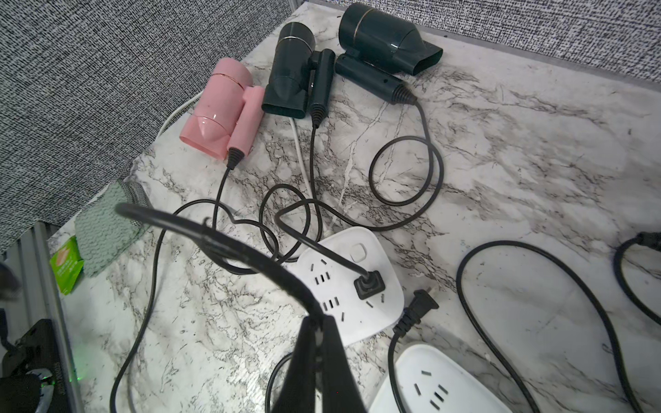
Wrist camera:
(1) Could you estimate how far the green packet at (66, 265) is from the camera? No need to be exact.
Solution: Seen from the camera, the green packet at (66, 265) lies at a depth of 37 centimetres.
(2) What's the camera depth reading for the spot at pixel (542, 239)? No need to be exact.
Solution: The z-distance from the camera to the spot at pixel (542, 239) is 24 centimetres.
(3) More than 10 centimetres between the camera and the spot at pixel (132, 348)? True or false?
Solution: True.
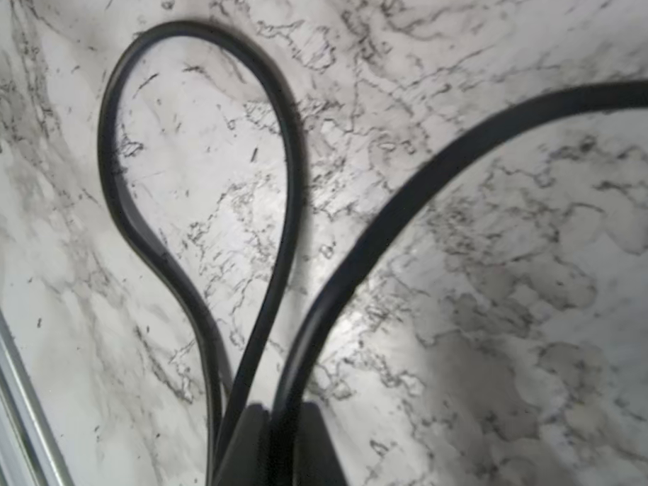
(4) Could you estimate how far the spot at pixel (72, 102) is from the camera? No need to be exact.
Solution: Seen from the camera, the spot at pixel (72, 102) lies at a depth of 18 centimetres.
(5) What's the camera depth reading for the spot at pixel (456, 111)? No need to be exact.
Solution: The z-distance from the camera to the spot at pixel (456, 111) is 12 centimetres.
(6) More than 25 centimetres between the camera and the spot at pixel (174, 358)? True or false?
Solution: False.
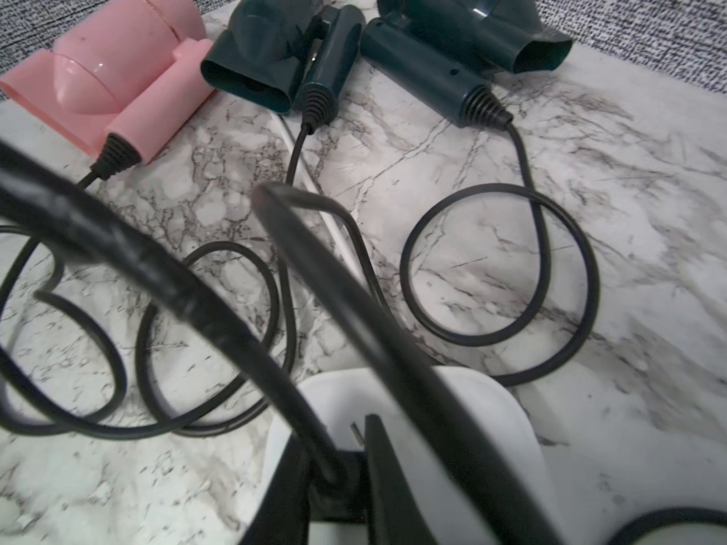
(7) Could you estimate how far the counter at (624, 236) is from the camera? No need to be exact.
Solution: Seen from the camera, the counter at (624, 236) lies at a depth of 18 centimetres.
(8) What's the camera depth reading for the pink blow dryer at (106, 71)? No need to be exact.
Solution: The z-distance from the camera to the pink blow dryer at (106, 71) is 22 centimetres.
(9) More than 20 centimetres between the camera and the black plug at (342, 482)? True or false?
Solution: False.
